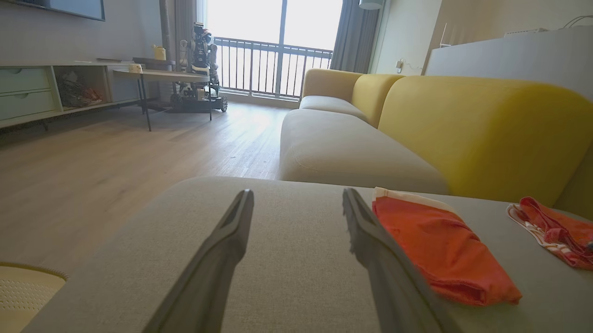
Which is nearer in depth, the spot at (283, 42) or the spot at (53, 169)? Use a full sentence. Of the spot at (283, 42) and the spot at (53, 169), nearest the camera position is the spot at (53, 169).
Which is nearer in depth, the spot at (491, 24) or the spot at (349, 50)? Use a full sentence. Of the spot at (491, 24) and the spot at (349, 50), nearest the camera position is the spot at (491, 24).
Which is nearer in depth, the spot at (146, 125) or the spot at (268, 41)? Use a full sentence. Of the spot at (146, 125) and the spot at (268, 41), nearest the camera position is the spot at (146, 125).
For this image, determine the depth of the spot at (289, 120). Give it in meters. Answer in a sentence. The distance from the camera to the spot at (289, 120) comes out to 1.37 m.
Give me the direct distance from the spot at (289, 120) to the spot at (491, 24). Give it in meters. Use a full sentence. A straight line from the spot at (289, 120) to the spot at (491, 24) would be 1.47 m long.
